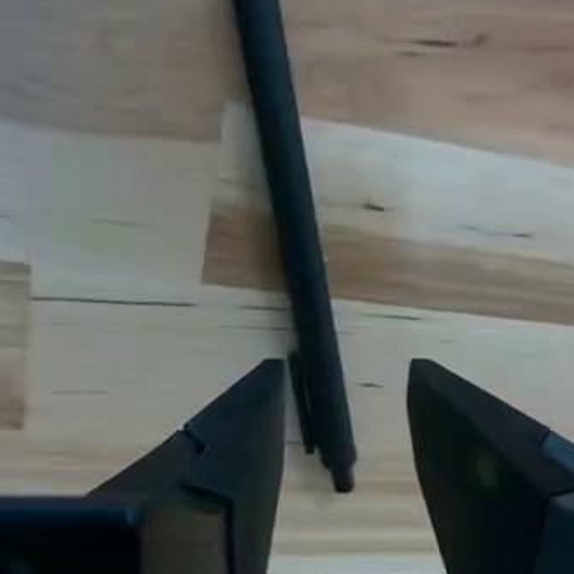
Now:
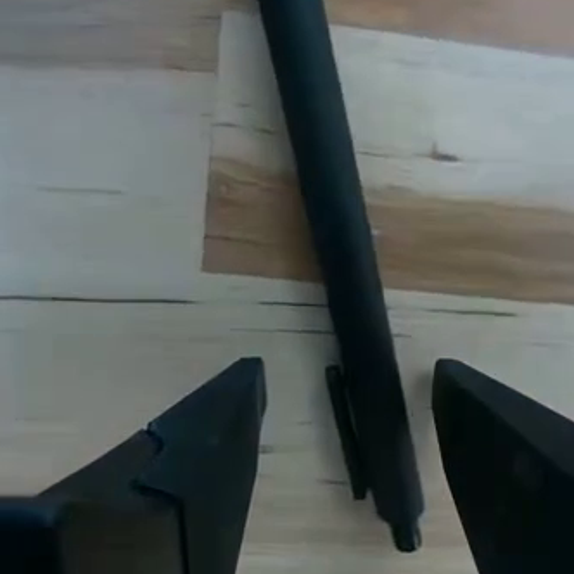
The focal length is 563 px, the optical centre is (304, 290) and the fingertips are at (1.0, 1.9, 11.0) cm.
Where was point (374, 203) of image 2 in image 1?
[325, 237]
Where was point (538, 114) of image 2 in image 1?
[436, 182]
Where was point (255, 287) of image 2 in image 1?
[237, 296]
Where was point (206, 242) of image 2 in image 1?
[205, 262]
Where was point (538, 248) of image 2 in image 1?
[436, 272]
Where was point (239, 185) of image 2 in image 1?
[230, 223]
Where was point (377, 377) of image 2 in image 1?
[326, 364]
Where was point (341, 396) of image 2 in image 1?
[299, 378]
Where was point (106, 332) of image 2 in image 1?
[127, 326]
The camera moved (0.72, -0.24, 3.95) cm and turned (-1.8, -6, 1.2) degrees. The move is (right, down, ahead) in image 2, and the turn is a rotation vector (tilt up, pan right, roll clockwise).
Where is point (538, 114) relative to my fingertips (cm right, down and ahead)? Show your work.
In image 1: (436, 182)
Lens distortion: small
With the camera's turn undone = (436, 182) rotated by (1.8, 6, -1.2) degrees = (499, 156)
Parallax in y = 156 − 114 = 42 px
Pixels from centre = 156 − 290 = -134 px
Depth = (focal length × move down − pixels from centre × move ahead) ÷ parallax = (563 × (-0.24) − (-134) × 3.95) ÷ 42 = (-135.12 − (-529.3)) ÷ 42 = 394.18 ÷ 42 = 9.4 cm
Right of the camera = (x − centre x) × depth ÷ focal length = (538 − 304) × 9.4 ÷ 563 = 3.9 cm
Down from the camera = (y − centre y) × depth ÷ focal length = (114 − 290) × 9.4 ÷ 563 = -2.9 cm
From the fingertips = (right, down, depth) − fingertips = (3.9, -2.9, 9.4) − (1.0, 1.9, 11.0) = (2.9, -4.8, -1.6) cm
Between the fingers? no
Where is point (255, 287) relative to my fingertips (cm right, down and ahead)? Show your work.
In image 1: (237, 296)
Lens distortion: small
With the camera's turn undone = (237, 296) rotated by (1.8, 6, -1.2) degrees = (296, 279)
Parallax in x = 296 − 255 = 41 px
Pixels from centre = 296 − 304 = -8 px
Depth = (focal length × move right − pixels from centre × move ahead) ÷ parallax = (563 × 0.72 − (-8) × 3.95) ÷ 41 = (405.36 − (-31.6)) ÷ 41 = 436.96 ÷ 41 = 10.7 cm
Right of the camera = (x − centre x) × depth ÷ focal length = (255 − 304) × 10.7 ÷ 563 = -0.9 cm
Down from the camera = (y − centre y) × depth ÷ focal length = (287 − 290) × 10.7 ÷ 563 = -0.1 cm
From the fingertips = (right, down, depth) − fingertips = (-0.9, -0.1, 10.7) − (1.0, 1.9, 11.0) = (-1.9, -2.0, -0.3) cm
Between the fingers? no
